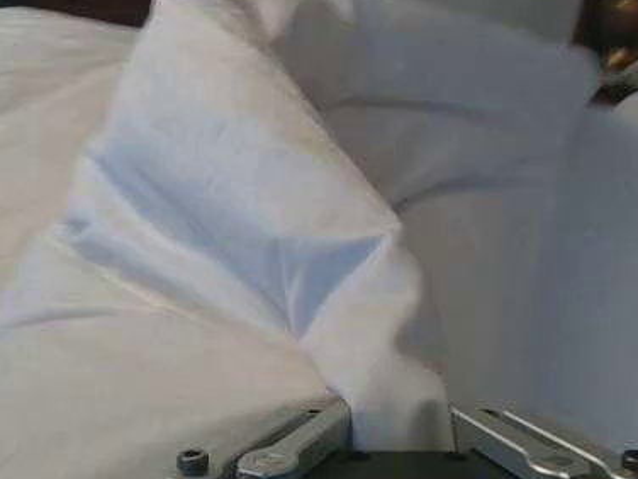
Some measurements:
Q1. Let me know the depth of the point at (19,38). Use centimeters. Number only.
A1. 140.2

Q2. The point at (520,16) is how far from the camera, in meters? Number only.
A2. 3.436

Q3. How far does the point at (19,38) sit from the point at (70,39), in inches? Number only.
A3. 4.1

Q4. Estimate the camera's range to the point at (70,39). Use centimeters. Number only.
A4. 146.4

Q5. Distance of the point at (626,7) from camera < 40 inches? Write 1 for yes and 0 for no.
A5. 0

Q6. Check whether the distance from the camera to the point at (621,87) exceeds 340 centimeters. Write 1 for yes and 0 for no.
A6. 0

